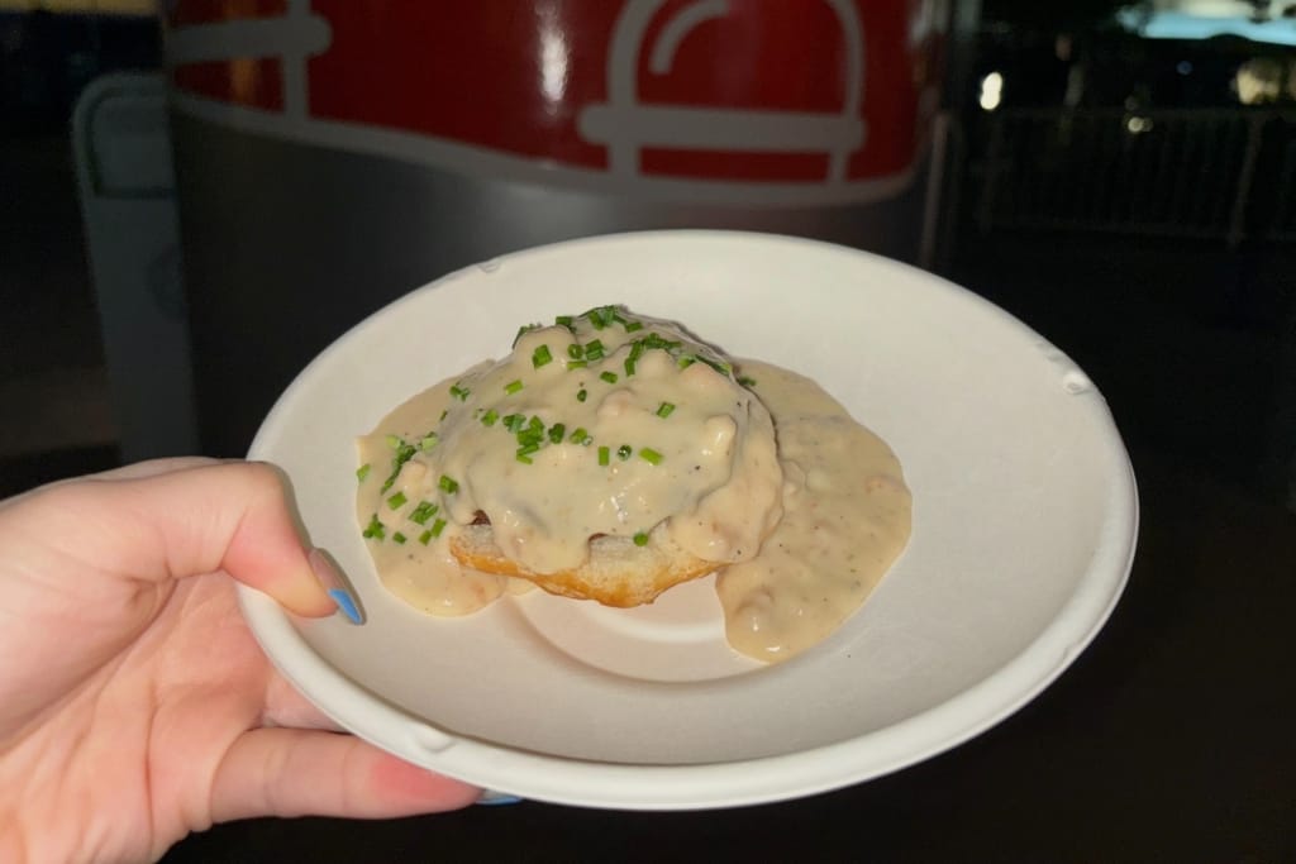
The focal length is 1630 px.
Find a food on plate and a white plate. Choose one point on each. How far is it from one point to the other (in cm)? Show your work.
Food on plate: pixel (633, 485), depth ≈ 31.2 cm
White plate: pixel (729, 711), depth ≈ 29.5 cm
Offset across the image ≈ 4.4 cm
Depth offset = 31.2 - 29.5 = 1.7 cm
Total distance = √(offset across the image² + depth offset²) = √(4.4² + 1.7²) = 4.7 cm
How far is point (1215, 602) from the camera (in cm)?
40.6
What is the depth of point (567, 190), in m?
0.378
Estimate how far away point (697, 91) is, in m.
0.364
